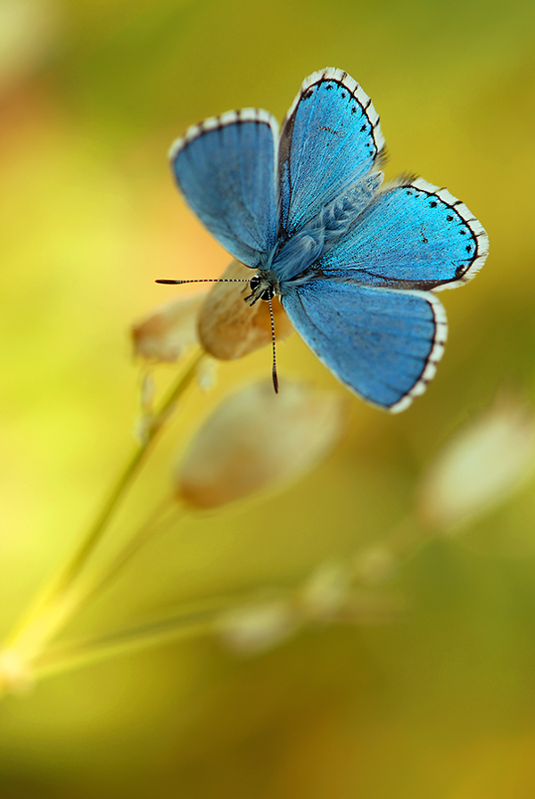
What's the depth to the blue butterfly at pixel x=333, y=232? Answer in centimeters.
That's 10.1 centimeters.
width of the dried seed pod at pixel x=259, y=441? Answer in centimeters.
Somewhere near 0.9 centimeters.
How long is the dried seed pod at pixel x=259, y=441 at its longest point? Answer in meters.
Somewhere around 0.017 meters.
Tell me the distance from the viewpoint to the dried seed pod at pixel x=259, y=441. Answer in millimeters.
About 108 millimeters.
